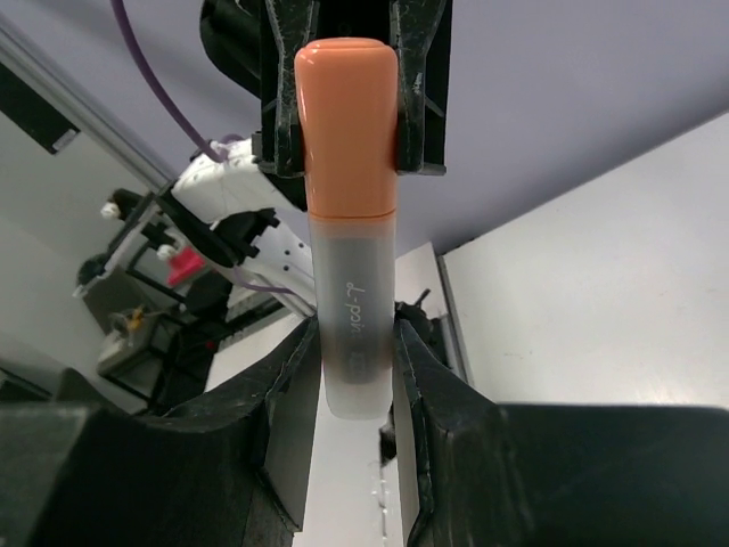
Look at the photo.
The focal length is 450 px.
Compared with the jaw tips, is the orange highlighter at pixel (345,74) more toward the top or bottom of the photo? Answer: The orange highlighter at pixel (345,74) is closer to the top edge than the jaw tips.
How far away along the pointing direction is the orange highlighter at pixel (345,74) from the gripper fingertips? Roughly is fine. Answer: That'd be 2cm.
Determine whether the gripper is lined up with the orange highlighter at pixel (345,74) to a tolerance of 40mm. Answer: no
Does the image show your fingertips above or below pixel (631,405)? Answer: The fingertips appear above pixel (631,405) in the image.
